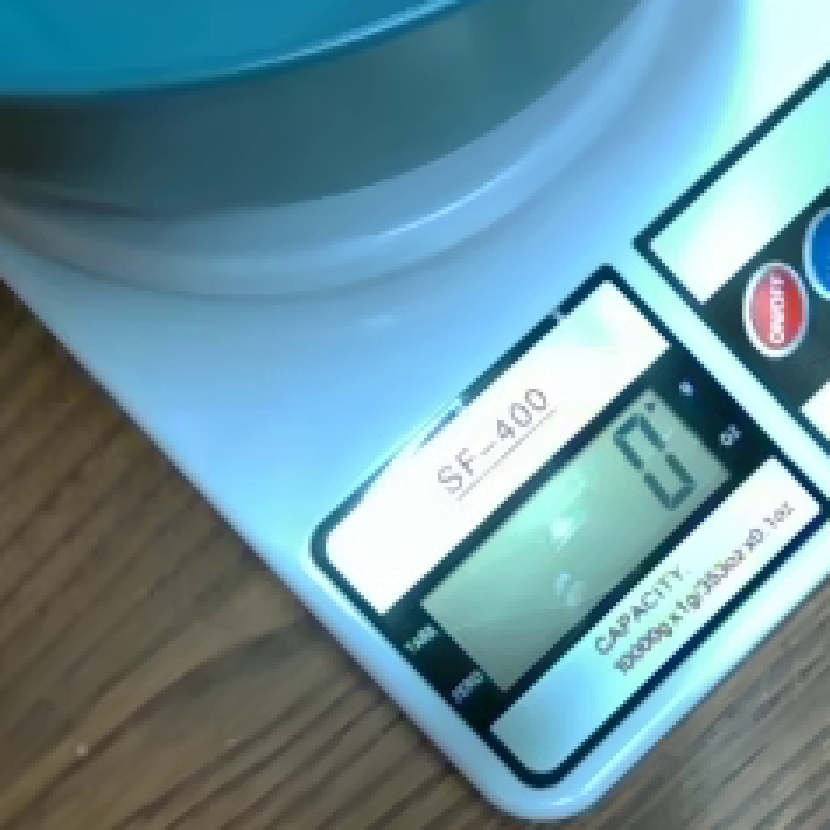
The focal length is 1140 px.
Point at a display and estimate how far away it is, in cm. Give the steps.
Location: (642, 478)
Edges: (464, 648), (690, 428)
Apparent size = sqrt((690 - 464)^2 + (648 - 428)^2) = 315 px
Real size: about 5.1 cm
Depth = focal length * real size / apparent size = 1140 * 5.1 / 315 = 18.5 cm
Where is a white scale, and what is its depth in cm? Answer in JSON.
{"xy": [558, 379], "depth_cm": 18.4}
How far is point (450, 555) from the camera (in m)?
0.181
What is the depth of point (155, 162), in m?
0.128
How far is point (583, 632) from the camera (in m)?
0.182
